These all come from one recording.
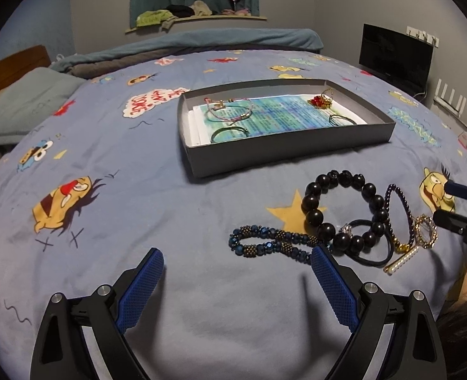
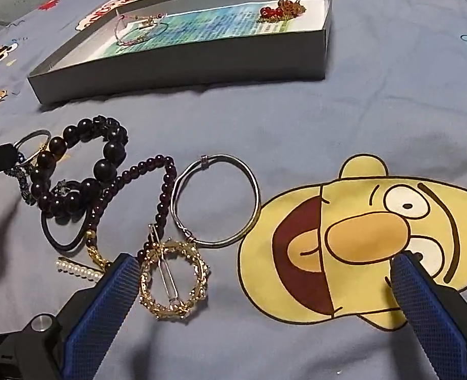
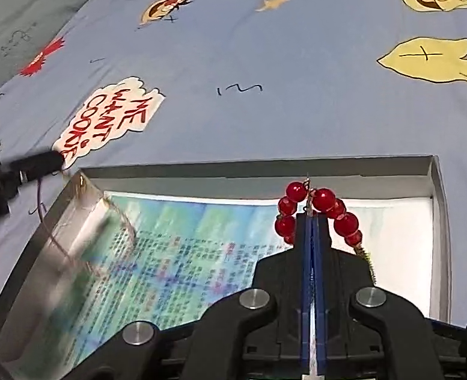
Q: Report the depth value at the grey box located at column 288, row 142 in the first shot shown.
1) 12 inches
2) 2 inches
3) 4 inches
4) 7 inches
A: 4
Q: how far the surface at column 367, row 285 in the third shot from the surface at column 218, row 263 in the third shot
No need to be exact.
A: 6 inches.
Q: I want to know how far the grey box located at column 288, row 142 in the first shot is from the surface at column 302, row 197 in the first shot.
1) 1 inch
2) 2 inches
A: 2
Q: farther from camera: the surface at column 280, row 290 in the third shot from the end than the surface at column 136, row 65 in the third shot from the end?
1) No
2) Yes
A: 1
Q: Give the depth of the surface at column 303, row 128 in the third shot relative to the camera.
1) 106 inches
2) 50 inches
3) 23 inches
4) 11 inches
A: 4
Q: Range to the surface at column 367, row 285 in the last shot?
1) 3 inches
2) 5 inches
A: 1
